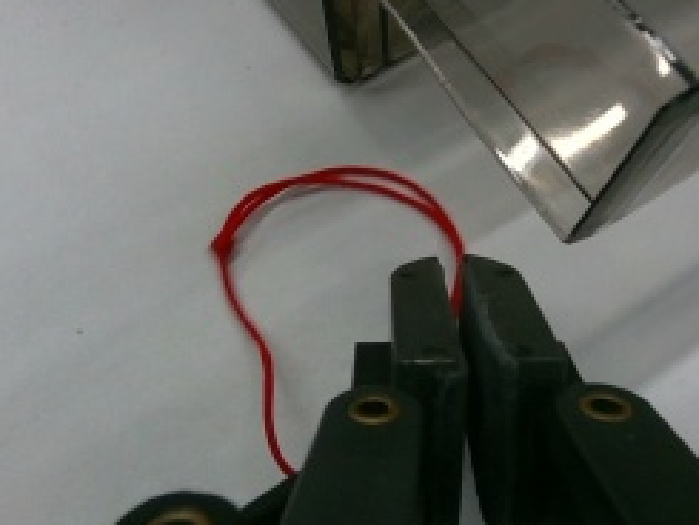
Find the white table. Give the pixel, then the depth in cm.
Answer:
(x=9, y=212), 13 cm
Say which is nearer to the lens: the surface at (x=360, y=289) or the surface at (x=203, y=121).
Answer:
surface at (x=360, y=289)
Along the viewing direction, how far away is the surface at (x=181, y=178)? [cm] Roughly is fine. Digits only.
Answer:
13
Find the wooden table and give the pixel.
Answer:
not visible
